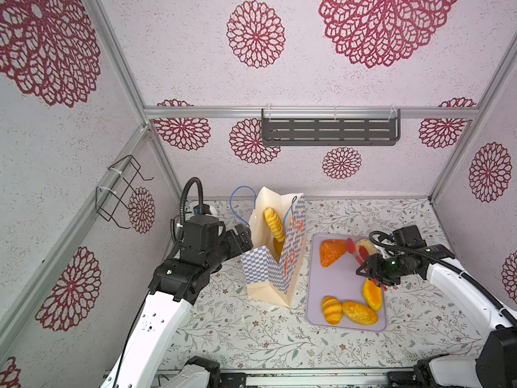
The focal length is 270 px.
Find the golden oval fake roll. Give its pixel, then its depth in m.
(358, 313), 0.843 m
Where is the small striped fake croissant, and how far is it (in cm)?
(332, 308), 86.6 cm
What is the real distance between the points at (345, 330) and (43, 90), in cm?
99.8
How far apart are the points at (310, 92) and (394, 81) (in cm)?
28.3
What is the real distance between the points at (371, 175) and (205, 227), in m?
0.888
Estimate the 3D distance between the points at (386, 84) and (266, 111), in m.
0.414
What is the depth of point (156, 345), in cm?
41.8
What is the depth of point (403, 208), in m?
1.205
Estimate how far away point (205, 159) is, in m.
1.122
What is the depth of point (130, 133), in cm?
90.7
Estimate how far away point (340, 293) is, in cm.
92.6
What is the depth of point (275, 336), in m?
0.851
